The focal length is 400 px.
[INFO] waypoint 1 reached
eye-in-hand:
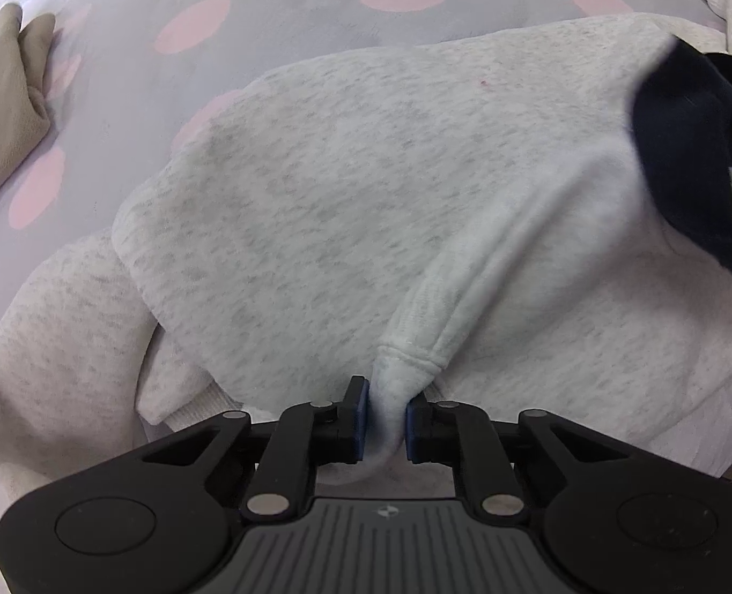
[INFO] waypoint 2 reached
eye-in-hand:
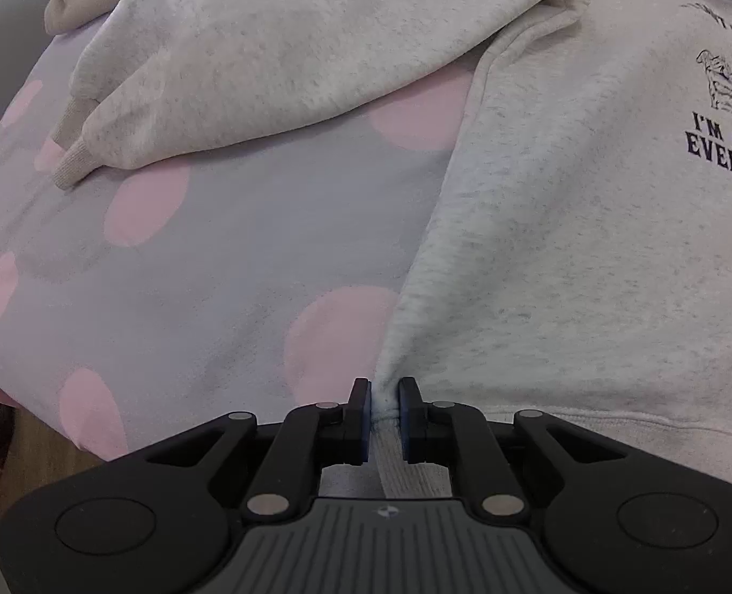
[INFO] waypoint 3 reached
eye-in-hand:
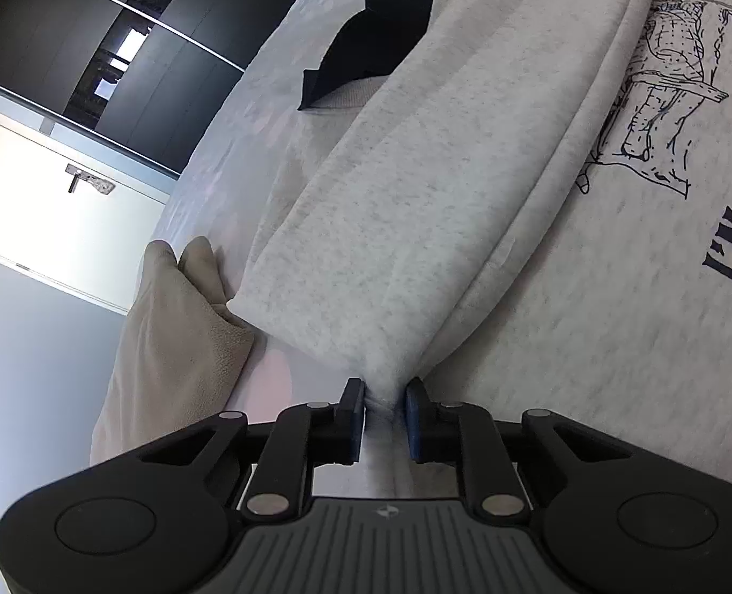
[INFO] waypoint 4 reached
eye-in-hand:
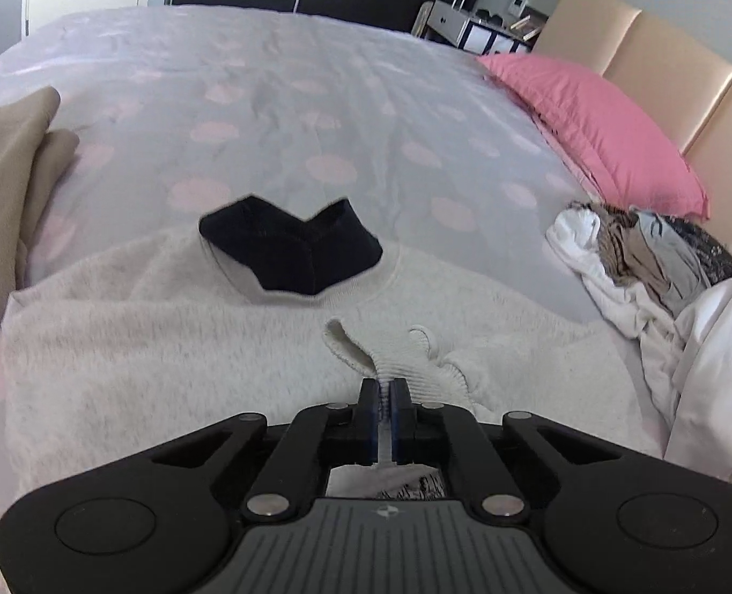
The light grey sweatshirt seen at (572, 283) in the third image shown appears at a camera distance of fourteen centimetres.
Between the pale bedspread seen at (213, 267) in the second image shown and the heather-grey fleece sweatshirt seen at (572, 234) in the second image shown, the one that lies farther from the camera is the pale bedspread.
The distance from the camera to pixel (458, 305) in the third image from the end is fifteen centimetres.
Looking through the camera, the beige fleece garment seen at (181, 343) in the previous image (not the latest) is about thirty-four centimetres away.
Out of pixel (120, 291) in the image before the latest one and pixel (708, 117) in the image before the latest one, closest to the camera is pixel (708, 117) in the image before the latest one.
